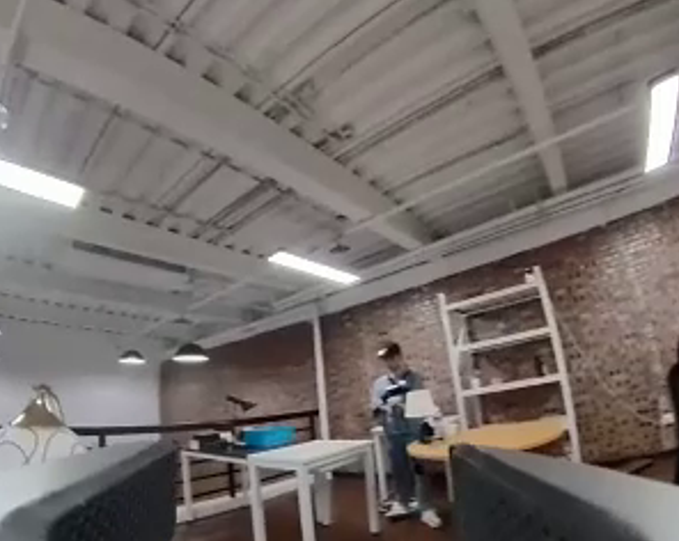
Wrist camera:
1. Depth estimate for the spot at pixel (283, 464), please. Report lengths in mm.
The camera is 2164 mm from the spot at pixel (283, 464).
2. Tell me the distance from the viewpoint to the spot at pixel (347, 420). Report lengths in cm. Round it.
About 462 cm.
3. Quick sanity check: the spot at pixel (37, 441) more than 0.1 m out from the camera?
Yes.
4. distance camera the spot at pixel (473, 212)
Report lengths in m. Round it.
Depth: 3.96 m.
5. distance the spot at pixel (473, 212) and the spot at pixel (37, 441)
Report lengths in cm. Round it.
Estimated: 424 cm.
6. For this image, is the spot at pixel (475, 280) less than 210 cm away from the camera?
No.
